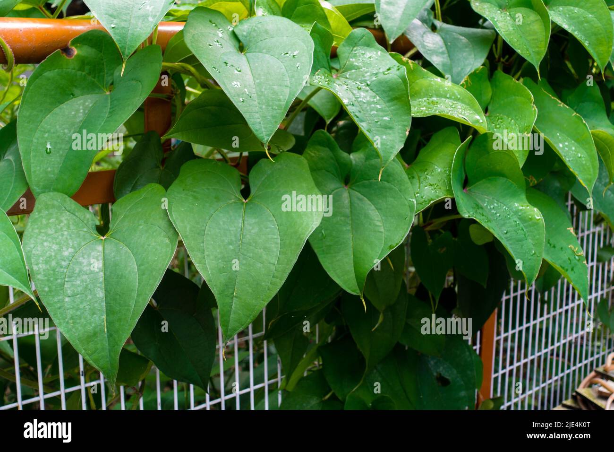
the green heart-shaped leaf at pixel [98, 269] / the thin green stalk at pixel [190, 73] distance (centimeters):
21
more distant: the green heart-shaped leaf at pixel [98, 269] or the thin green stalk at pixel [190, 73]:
thin green stalk
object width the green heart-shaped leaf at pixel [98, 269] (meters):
0.12
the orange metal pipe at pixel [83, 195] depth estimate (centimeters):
70
